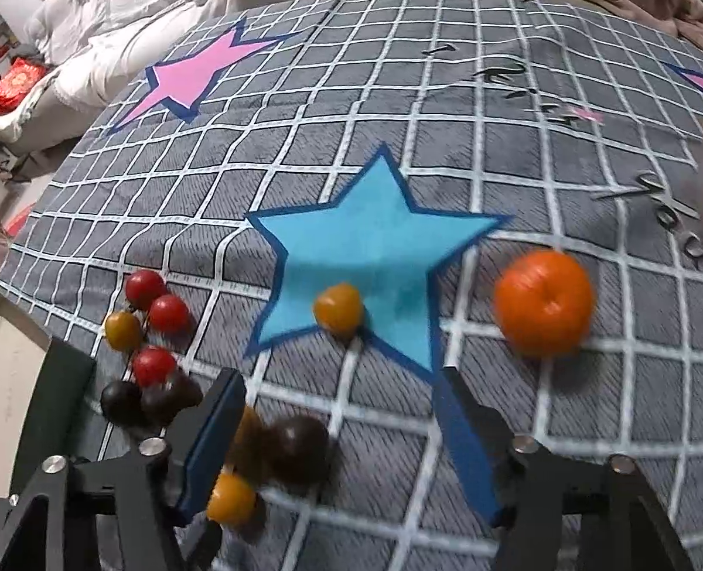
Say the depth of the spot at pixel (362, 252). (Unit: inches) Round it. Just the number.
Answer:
6
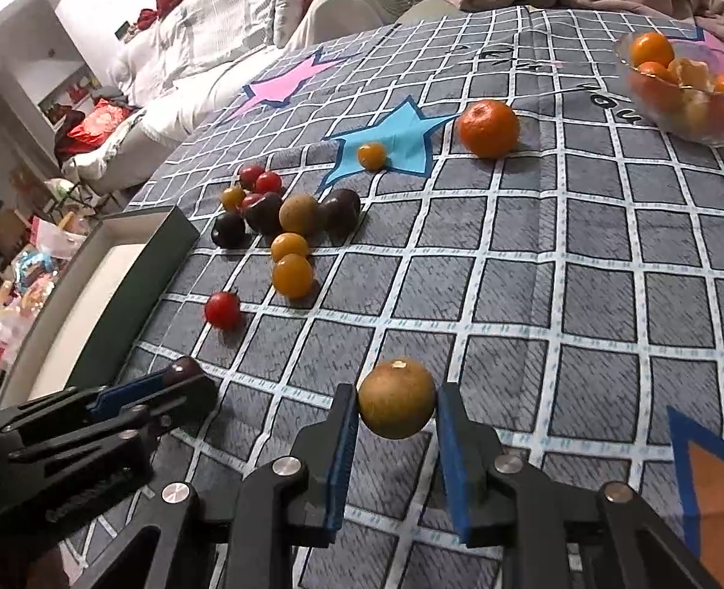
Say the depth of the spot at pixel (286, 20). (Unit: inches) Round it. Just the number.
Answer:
39
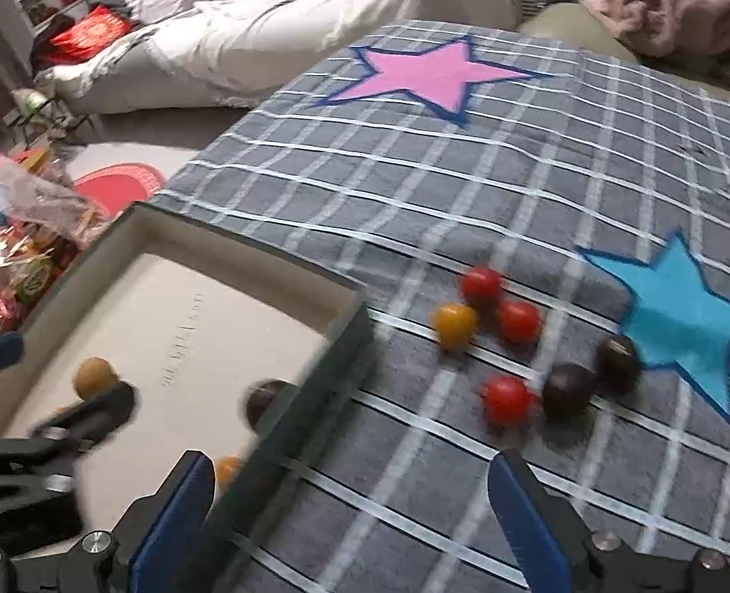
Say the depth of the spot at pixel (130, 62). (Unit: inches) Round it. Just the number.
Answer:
55
